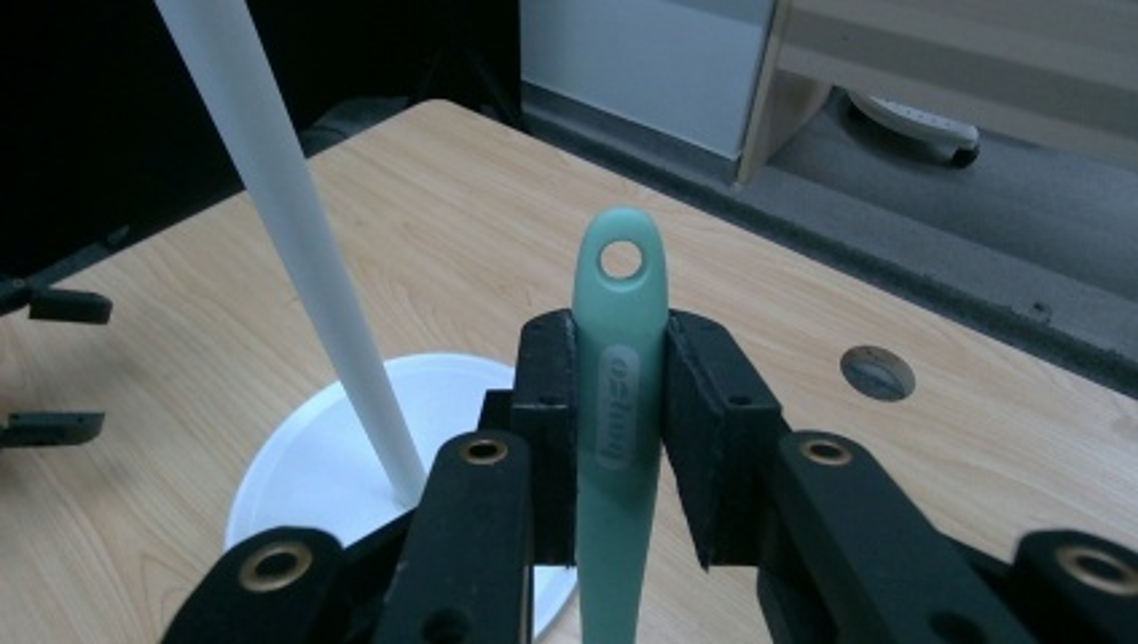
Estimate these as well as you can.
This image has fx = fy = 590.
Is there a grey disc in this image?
yes

